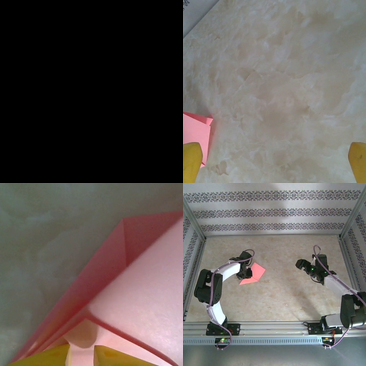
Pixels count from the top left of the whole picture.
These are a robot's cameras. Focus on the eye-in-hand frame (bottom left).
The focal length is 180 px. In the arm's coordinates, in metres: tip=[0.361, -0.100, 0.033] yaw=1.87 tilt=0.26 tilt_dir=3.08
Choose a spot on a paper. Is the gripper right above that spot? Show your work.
Paper: pixel (166, 292)
Where the gripper would land: (81, 343)
Gap right in the picture ≈ 0.047 m
Gap up in the picture ≈ 0.030 m
Picture right, in the arm's axes = (cos(yaw), sin(yaw)) = (cos(1.87), sin(1.87)) = (-0.295, 0.956)
Picture up, in the arm's axes = (-sin(yaw), cos(yaw)) = (-0.956, -0.295)
Move = gap right * picture right + gap up * picture up = 0.047 * (-0.295, 0.956) + 0.030 * (-0.956, -0.295) = (-0.043, 0.036) m
Goal = tip + move = (0.361, -0.100) + (-0.043, 0.036) = (0.318, -0.064) m
Distance to move = sqrt((-0.043)^2 + 0.036^2) = 0.056 m
Lined up (within 0.02 m)? 0.056 >= 0.02, so no
